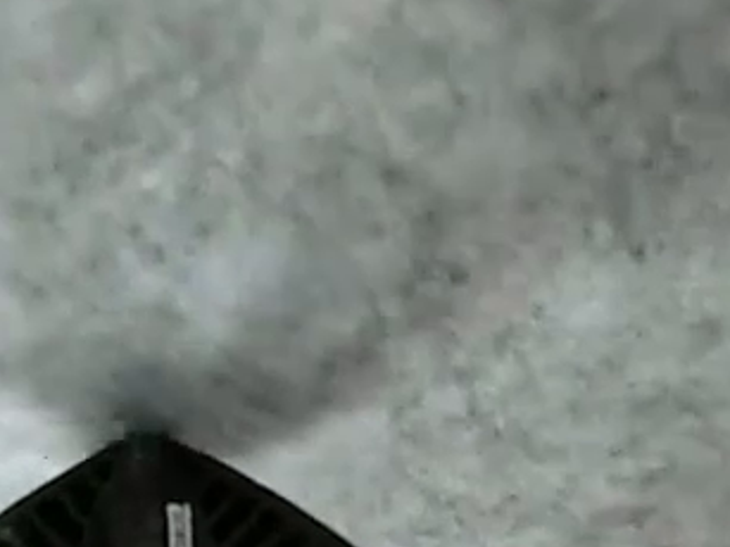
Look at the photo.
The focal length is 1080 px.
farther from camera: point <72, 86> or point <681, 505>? point <681, 505>
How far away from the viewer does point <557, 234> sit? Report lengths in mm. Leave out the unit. 118
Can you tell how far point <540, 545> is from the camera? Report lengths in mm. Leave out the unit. 148
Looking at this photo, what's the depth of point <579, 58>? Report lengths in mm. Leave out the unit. 106
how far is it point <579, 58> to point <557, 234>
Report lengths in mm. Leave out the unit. 20
